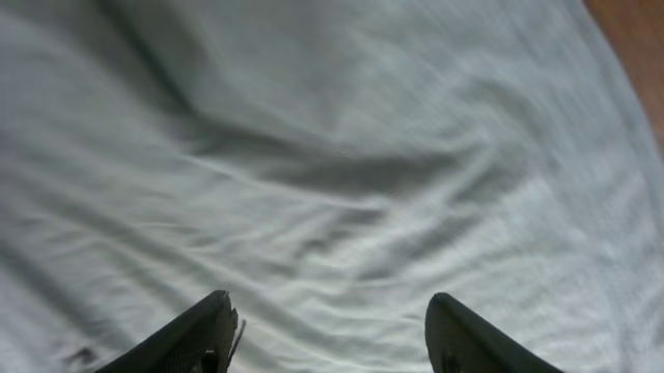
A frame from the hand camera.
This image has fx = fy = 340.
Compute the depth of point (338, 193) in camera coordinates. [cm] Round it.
Approximately 16 cm.

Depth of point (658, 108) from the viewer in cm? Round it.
I'd say 12 cm.

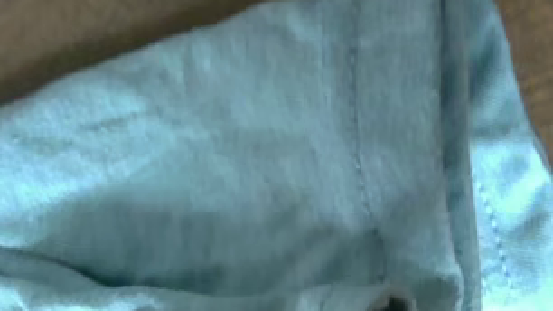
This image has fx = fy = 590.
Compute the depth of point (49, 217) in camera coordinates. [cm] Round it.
Approximately 19 cm.

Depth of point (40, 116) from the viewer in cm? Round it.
I'd say 17 cm.

